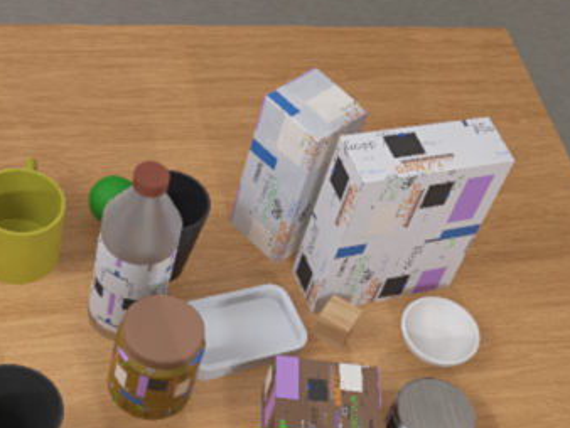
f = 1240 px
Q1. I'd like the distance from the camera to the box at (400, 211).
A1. 3.8 feet

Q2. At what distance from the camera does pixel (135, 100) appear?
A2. 4.6 feet

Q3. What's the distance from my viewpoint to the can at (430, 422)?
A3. 3.8 feet

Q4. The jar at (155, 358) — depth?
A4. 3.5 feet

